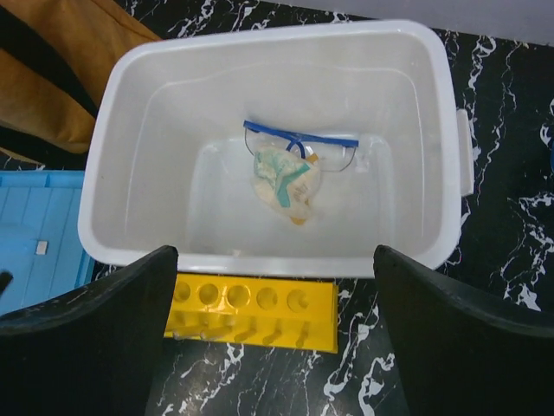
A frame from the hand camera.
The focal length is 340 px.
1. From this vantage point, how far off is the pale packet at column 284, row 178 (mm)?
414 mm.
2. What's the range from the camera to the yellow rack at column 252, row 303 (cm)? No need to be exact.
35 cm.
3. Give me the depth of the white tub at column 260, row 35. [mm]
328 mm.
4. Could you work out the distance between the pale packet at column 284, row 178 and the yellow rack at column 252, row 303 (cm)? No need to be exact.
15 cm.
